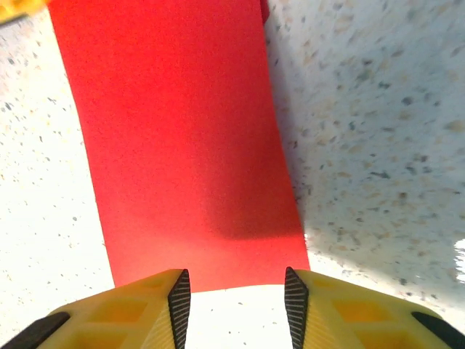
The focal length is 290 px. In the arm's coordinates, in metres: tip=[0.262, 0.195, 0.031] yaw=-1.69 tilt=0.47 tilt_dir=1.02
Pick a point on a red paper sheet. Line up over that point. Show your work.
Red paper sheet: pixel (168, 74)
Going straight down, the gripper lands at: (262, 248)
Offset right in the picture ≈ -0.039 m
Offset up in the picture ≈ 0.068 m
Picture right, in the arm's axes = (cos(yaw), sin(yaw)) = (cos(-1.69), sin(-1.69)) = (-0.119, -0.993)
Picture up, in the arm's axes = (-sin(yaw), cos(yaw)) = (0.993, -0.119)
Move = offset right · picture right + offset up · picture up = -0.039 · (-0.119, -0.993) + 0.068 · (0.993, -0.119) = (0.072, 0.031) m
New position = tip + move = (0.262, 0.195) + (0.072, 0.031) = (0.334, 0.226) m
Distance to move = √(0.072² + 0.031²) = 0.078 m
Lined up already (within 0.02 m)? 0.078 ≥ 0.02, so no
